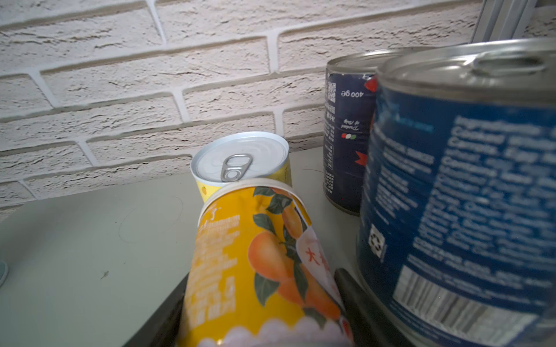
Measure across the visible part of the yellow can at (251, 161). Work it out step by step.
Real size ≈ 6.9 cm
Opposite edges: (192, 173), (288, 155)
Size in pixels = √((288 − 192)² + (173 − 155)²) = 98 px
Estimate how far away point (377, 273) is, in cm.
9.9
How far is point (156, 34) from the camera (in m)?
0.241
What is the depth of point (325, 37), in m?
0.255
